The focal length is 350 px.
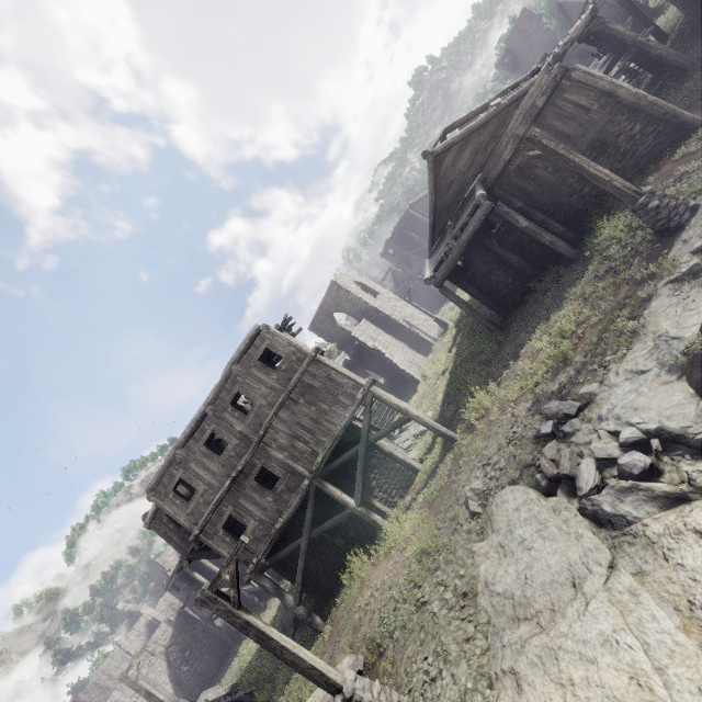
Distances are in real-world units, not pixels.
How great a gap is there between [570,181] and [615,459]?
12.9 metres

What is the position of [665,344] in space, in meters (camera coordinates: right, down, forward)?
(7.02, -0.13, 7.84)

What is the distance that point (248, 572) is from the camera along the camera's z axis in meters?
14.4

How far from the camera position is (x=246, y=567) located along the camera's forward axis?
1477cm

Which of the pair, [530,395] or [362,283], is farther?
[362,283]

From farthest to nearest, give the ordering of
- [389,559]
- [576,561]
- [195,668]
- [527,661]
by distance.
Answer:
[195,668] > [389,559] > [576,561] > [527,661]

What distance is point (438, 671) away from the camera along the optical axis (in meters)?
6.95

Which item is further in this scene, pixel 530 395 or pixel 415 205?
pixel 415 205

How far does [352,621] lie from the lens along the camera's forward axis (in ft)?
40.2

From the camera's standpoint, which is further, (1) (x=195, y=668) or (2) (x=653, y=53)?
(1) (x=195, y=668)

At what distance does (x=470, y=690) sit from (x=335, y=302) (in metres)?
30.0

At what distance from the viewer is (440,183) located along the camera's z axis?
677 inches

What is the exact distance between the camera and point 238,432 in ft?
51.2

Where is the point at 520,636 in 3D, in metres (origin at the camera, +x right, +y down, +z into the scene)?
(2.94, 4.95, 6.09)

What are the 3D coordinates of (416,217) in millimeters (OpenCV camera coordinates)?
(8472, -17300, 45562)

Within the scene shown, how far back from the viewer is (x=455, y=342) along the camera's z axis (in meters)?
27.5

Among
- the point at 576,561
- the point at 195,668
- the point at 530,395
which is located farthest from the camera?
the point at 195,668

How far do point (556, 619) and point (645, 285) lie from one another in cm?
844

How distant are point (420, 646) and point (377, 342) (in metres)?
23.6

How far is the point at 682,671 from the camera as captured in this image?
4.03 meters

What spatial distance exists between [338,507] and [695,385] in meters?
14.4

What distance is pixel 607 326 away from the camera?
31.9 ft

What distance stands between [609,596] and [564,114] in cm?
1647
